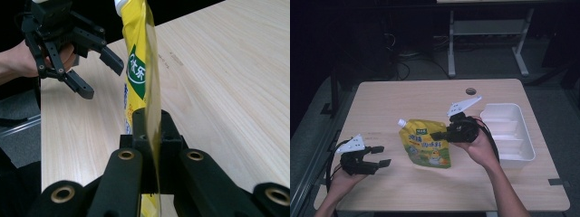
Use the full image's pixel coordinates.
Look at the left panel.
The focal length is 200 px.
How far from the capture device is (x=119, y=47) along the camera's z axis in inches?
18.35

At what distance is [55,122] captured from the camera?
0.35 m

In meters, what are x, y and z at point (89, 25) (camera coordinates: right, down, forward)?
(-0.080, -0.120, 0.280)

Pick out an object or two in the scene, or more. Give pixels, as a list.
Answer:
- pouch (141,68)

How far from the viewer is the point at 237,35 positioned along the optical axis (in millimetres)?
412

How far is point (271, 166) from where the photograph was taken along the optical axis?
0.808ft

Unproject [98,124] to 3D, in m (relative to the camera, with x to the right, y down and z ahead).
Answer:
(-0.079, 0.027, 0.328)

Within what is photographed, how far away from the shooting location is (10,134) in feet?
4.01

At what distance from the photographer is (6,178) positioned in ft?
1.25

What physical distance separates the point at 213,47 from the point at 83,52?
0.25m

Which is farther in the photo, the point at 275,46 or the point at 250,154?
the point at 275,46

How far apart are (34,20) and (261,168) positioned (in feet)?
1.10

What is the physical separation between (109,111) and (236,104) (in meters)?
0.20

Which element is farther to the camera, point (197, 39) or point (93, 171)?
point (197, 39)

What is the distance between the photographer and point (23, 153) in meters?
1.12

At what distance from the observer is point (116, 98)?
36.0cm

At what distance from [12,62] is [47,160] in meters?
0.17

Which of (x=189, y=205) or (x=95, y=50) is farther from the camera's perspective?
(x=95, y=50)
